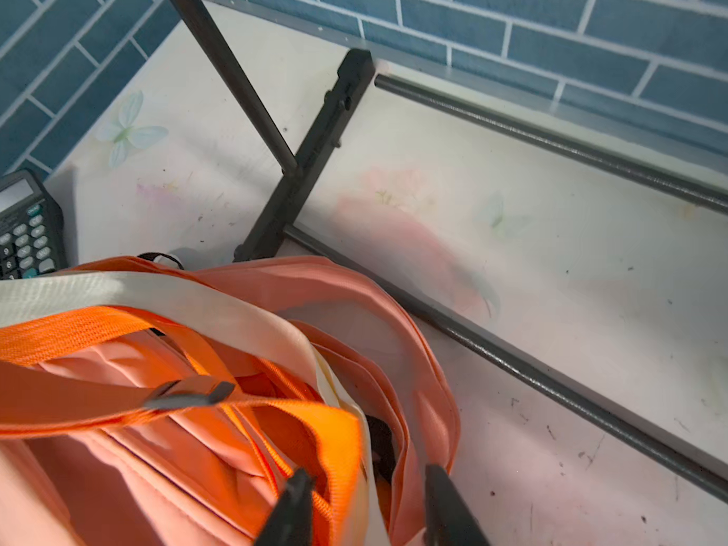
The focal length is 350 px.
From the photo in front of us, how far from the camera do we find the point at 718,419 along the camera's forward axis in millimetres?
244

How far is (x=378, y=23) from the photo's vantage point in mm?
418

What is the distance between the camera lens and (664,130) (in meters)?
0.333

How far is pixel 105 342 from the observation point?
0.210 meters

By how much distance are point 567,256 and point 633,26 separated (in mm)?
172

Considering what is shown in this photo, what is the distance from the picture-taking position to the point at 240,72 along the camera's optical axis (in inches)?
10.03

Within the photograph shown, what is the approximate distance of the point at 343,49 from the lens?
1.446 ft

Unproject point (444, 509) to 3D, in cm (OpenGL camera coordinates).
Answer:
(1.7, -4.7, -7.5)

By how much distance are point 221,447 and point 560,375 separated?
0.793 feet

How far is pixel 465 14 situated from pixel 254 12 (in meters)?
0.310

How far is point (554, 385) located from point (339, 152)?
287mm

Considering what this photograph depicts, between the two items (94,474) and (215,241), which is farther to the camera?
(215,241)

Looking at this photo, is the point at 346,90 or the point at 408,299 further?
the point at 346,90

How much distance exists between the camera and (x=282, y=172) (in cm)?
35.5

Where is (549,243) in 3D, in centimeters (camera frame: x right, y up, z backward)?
(15.9, 2.3, -30.7)

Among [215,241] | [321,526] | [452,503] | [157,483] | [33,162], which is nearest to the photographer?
[452,503]

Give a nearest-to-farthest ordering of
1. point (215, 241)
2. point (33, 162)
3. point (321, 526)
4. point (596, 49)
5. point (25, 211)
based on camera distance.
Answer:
point (321, 526) → point (596, 49) → point (215, 241) → point (25, 211) → point (33, 162)

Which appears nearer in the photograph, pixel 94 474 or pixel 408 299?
pixel 94 474

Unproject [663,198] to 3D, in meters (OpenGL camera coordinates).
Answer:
(0.250, 0.058, -0.301)

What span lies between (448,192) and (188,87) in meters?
0.378

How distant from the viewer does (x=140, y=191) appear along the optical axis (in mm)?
427

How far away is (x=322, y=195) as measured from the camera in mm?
370

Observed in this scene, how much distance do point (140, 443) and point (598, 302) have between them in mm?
328
